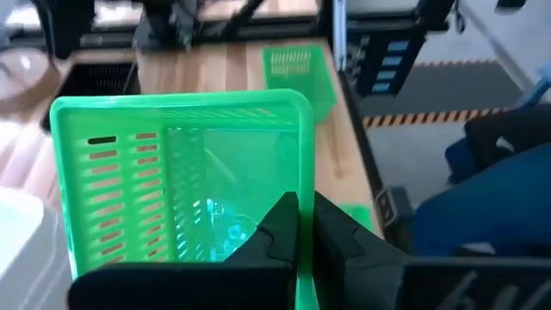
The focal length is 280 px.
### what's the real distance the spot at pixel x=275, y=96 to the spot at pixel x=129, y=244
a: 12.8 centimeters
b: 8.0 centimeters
a

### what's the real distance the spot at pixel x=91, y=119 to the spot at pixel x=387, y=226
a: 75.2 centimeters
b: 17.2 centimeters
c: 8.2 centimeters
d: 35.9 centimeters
d

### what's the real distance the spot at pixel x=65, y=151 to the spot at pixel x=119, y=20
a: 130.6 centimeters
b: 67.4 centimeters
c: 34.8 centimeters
b

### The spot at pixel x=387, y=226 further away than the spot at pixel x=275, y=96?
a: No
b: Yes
b

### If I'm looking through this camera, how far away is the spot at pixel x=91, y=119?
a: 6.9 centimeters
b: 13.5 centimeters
b

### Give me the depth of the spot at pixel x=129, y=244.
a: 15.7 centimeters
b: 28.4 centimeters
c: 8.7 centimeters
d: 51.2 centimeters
a

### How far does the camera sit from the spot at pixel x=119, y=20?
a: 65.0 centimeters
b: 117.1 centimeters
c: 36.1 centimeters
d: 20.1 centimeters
a

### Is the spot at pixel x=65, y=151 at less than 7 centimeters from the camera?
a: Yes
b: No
b

